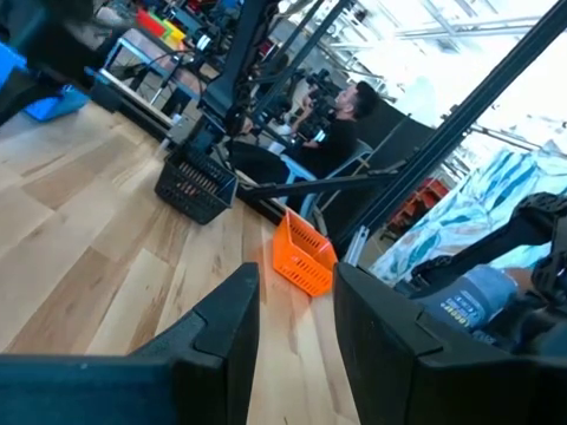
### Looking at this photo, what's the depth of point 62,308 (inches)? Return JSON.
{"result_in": 11.1}

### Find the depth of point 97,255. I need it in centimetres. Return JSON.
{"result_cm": 35.4}

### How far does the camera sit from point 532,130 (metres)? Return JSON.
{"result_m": 3.154}

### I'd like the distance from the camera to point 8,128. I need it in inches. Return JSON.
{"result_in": 16.2}

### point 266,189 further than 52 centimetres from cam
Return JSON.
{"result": true}

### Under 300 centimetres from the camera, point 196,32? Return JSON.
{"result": true}

